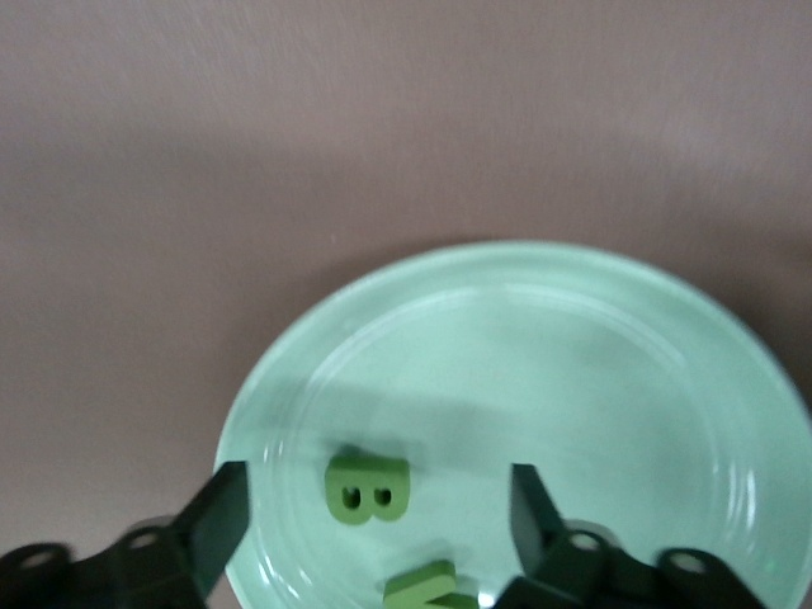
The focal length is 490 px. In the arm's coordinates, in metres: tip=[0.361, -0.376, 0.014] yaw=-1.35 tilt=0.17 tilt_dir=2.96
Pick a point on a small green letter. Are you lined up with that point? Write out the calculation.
Small green letter: at (368, 487)
Going straight down, the gripper lands at: (383, 472)
Offset right in the picture ≈ -0.005 m
Offset up in the picture ≈ -0.006 m
Picture right, in the arm's axes = (cos(yaw), sin(yaw)) = (cos(-1.35), sin(-1.35)) = (0.219, -0.976)
Picture up, in the arm's axes = (-sin(yaw), cos(yaw)) = (0.976, 0.219)
Move = offset right · picture right + offset up · picture up = -0.005 · (0.219, -0.976) + (-0.006) · (0.976, 0.219) = (-0.007, 0.004) m
Target = tip + move = (0.361, -0.376) + (-0.007, 0.004) = (0.354, -0.372) m
Distance to move = √((-0.007)² + 0.004²) = 0.008 m
Lined up (within 0.02 m)? 0.008 < 0.02, so yes
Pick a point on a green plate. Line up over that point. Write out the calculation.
Green plate: at (470, 360)
Going straight down, the gripper lands at: (383, 472)
Offset right in the picture ≈ 0.031 m
Offset up in the picture ≈ 0.041 m
Picture right, in the arm's axes = (cos(yaw), sin(yaw)) = (cos(-1.35), sin(-1.35)) = (0.219, -0.976)
Picture up, in the arm's axes = (-sin(yaw), cos(yaw)) = (0.976, 0.219)
Move = offset right · picture right + offset up · picture up = 0.031 · (0.219, -0.976) + 0.041 · (0.976, 0.219) = (0.047, -0.021) m
Target = tip + move = (0.361, -0.376) + (0.047, -0.021) = (0.408, -0.397) m
Distance to move = √(0.047² + (-0.021)²) = 0.051 m
Lined up before the move (within 0.02 m)? 0.051 ≥ 0.02, so no
